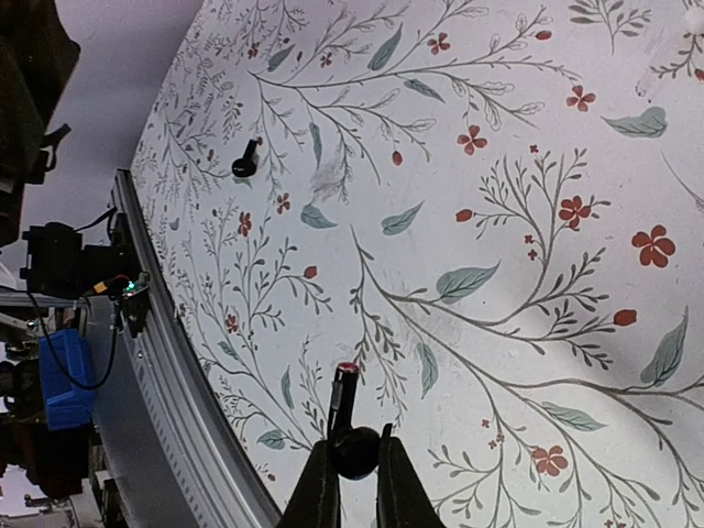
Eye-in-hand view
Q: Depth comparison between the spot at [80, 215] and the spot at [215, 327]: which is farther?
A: The spot at [80, 215]
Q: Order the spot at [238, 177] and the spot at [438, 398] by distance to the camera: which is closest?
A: The spot at [438, 398]
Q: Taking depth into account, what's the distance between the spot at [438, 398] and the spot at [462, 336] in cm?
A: Approximately 3.2 centimeters
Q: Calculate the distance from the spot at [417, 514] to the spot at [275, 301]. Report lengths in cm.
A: Approximately 19.6 centimeters
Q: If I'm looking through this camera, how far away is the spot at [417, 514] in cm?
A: Approximately 5.9 centimeters
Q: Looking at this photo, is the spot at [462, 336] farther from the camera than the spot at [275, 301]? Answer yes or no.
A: No
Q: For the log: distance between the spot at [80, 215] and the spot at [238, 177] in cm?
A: Approximately 50.2 centimeters
